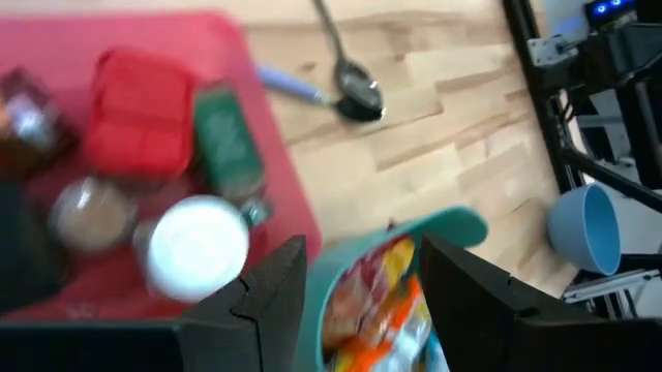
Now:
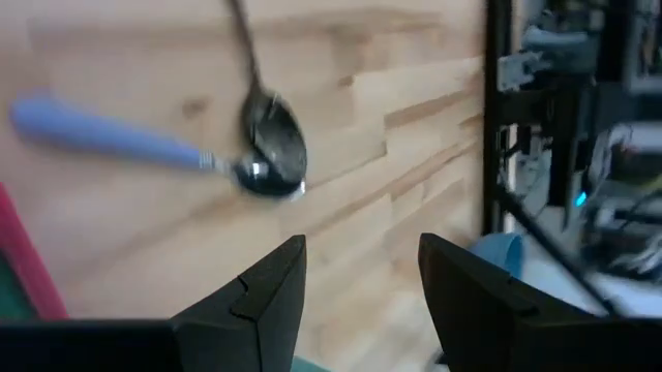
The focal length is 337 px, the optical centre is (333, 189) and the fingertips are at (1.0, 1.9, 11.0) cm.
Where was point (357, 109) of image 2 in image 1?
[412, 76]
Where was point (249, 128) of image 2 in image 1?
[341, 81]
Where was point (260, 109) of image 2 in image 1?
[346, 69]
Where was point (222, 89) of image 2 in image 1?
[321, 58]
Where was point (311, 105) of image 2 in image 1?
[379, 71]
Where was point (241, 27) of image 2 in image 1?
[328, 24]
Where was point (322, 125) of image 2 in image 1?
[388, 84]
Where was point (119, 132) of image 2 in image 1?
[271, 75]
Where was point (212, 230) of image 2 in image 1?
[324, 144]
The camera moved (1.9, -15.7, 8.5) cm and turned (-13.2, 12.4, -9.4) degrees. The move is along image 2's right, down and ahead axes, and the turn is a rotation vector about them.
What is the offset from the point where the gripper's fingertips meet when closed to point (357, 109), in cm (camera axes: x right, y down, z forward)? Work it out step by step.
Same point in image 1: (412, 76)
Lens distortion: small
Without the rotation = (412, 76) rotated by (13.2, -12.4, 9.4) degrees = (367, -3)
Parallax in y = -3 - 109 = -112 px
Pixels from centre = -3 - 189 = -192 px
Depth = (focal length * move down - pixels from centre * move ahead) / parallax = (337 * (-15.7) - (-192) * 8.5) / (-112) = (-5290.9 - (-1632)) / (-112) = -3658.9 / (-112) = 32.7 cm
Right of the camera = (x - centre x) * depth / focal length = (357 - 333) * 32.7 / 337 = 2.3 cm
Down from the camera = (y - centre y) * depth / focal length = (109 - 189) * 32.7 / 337 = -7.8 cm
From the fingertips = (right, down, depth) - fingertips = (2.3, -7.8, 32.7) - (1.0, 1.9, 11.0) = (1.3, -9.7, 21.7) cm
Would closing now pinch that exact spot? no
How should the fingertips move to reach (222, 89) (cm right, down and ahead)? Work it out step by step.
Same point in image 1: (321, 58)
Lens distortion: small
Without the rotation = (321, 58) rotated by (13.2, -12.4, 9.4) degrees = (272, -54)
Parallax in y = -54 - 89 = -143 px
Pixels from centre = -54 - 189 = -243 px
Depth = (focal length * move down - pixels from centre * move ahead) / parallax = (337 * (-15.7) - (-243) * 8.5) / (-143) = (-5290.9 - (-2065.5)) / (-143) = -3225.4 / (-143) = 22.6 cm
Right of the camera = (x - centre x) * depth / focal length = (222 - 333) * 22.6 / 337 = -7.4 cm
Down from the camera = (y - centre y) * depth / focal length = (89 - 189) * 22.6 / 337 = -6.7 cm
From the fingertips = (right, down, depth) - fingertips = (-7.4, -6.7, 22.6) - (1.0, 1.9, 11.0) = (-8.4, -8.6, 11.6) cm
Would closing now pinch that exact spot? no
